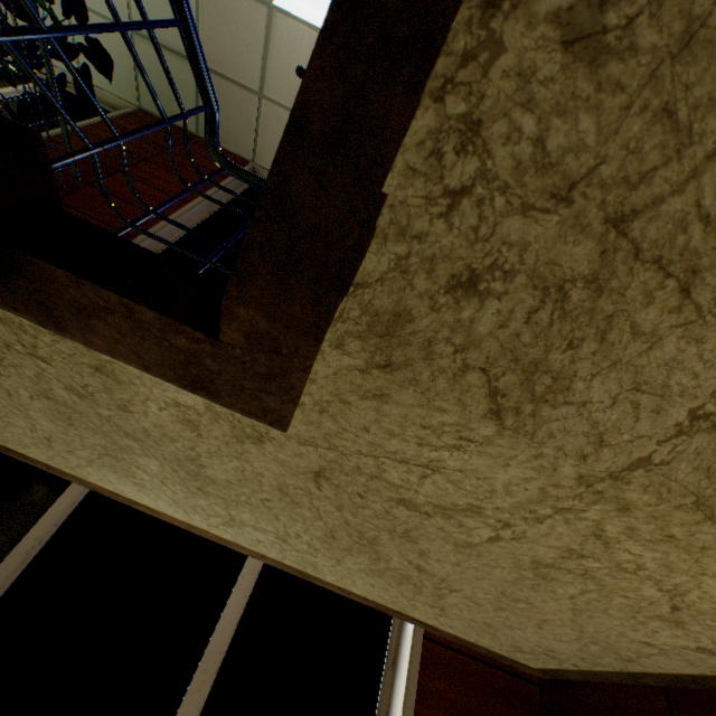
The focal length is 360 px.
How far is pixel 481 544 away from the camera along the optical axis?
4.48 feet

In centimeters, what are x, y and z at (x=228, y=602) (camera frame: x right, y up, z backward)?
(-89, -168, -246)

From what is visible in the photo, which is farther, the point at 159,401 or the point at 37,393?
the point at 37,393

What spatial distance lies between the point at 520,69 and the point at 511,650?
3.09m

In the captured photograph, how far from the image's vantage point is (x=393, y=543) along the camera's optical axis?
161 cm

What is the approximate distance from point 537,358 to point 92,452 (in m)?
2.19

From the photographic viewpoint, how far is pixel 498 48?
0.69 m

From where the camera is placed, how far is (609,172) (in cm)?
73

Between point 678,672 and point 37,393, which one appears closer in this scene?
point 37,393

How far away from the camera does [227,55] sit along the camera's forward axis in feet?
16.5

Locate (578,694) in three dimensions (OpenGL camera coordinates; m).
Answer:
(1.47, -2.24, -2.38)

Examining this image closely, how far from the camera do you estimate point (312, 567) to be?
7.57 ft

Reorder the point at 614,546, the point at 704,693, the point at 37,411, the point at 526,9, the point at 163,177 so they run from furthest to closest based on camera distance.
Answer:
the point at 163,177, the point at 704,693, the point at 37,411, the point at 614,546, the point at 526,9

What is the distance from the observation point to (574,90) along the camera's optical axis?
699 millimetres

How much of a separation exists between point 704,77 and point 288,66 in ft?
18.7

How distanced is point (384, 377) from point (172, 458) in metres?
1.26

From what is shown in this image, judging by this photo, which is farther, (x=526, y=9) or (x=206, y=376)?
(x=206, y=376)

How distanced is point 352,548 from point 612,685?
6.44ft

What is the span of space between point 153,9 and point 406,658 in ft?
26.0

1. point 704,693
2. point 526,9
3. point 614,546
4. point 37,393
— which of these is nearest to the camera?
point 526,9

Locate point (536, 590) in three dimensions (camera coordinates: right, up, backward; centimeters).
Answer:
(76, -99, -153)

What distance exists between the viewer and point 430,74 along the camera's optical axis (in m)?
0.71

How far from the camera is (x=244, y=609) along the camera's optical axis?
2520 millimetres
